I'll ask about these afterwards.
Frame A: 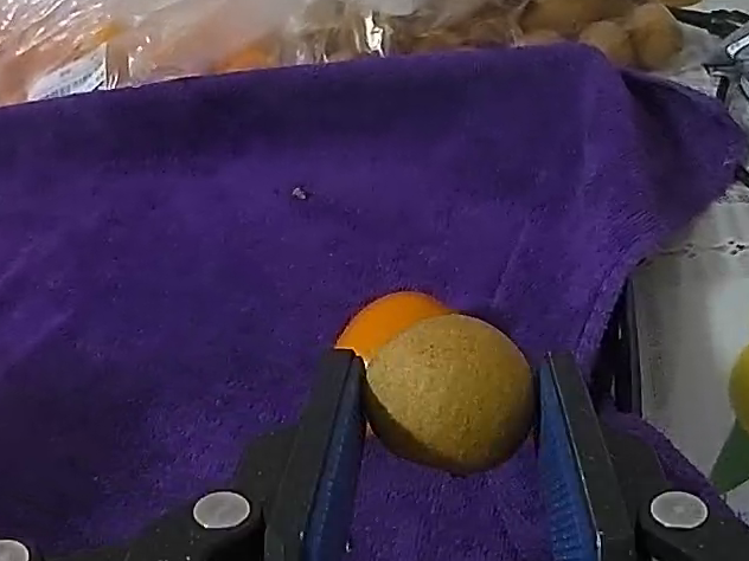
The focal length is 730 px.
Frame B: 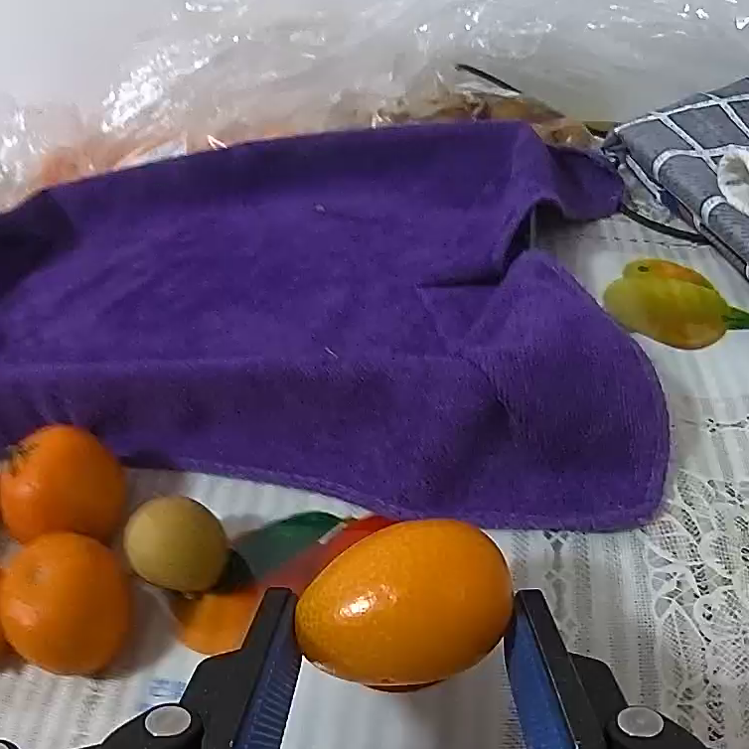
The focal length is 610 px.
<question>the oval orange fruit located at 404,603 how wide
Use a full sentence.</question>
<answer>A gripper closing on the oval orange fruit located at 404,603 needs an opening of about 4.0 centimeters.</answer>
